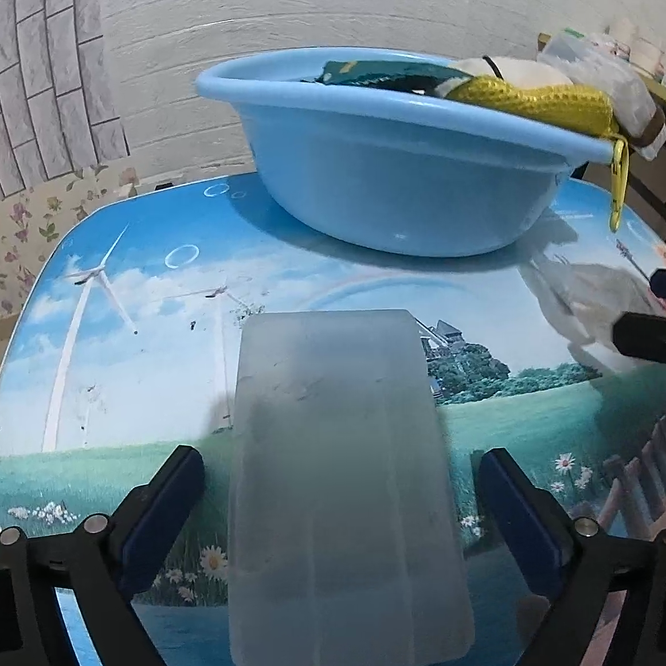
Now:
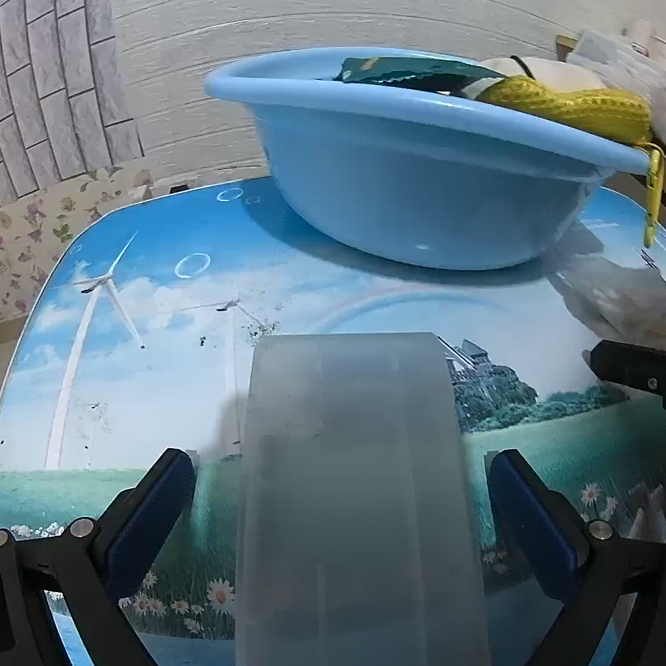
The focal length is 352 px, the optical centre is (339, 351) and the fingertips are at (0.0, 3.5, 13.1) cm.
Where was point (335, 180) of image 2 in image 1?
[317, 174]
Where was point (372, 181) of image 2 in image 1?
[352, 175]
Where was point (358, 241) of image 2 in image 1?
[339, 231]
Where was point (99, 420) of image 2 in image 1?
[94, 402]
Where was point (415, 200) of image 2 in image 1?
[391, 191]
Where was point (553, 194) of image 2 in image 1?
[523, 184]
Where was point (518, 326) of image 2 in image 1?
[492, 309]
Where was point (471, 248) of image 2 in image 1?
[445, 236]
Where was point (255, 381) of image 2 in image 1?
[244, 356]
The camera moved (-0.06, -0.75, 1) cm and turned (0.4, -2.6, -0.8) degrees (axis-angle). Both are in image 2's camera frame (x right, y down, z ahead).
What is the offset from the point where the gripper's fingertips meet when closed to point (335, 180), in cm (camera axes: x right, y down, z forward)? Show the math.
Same point in image 1: (317, 174)
Lens distortion: too large to triangulate
Depth by eye ≈ 13.3 cm
Right of the camera ≈ -0.2 cm
Down from the camera ≈ -7.0 cm
Offset = (right, down, depth) - fingertips = (-0.2, -7.0, 13.3) - (0.0, 3.5, 13.1) = (-0.2, -10.5, 0.2) cm
Is that point where the fingertips would close? no
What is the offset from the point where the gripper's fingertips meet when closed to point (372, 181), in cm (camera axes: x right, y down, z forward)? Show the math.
Same point in image 1: (352, 175)
Lens distortion: too large to triangulate
Depth by eye ≈ 12.4 cm
Right of the camera ≈ 1.3 cm
Down from the camera ≈ -6.5 cm
Offset = (right, down, depth) - fingertips = (1.3, -6.5, 12.4) - (0.0, 3.5, 13.1) = (1.3, -10.0, -0.7) cm
Is that point where the fingertips would close? no
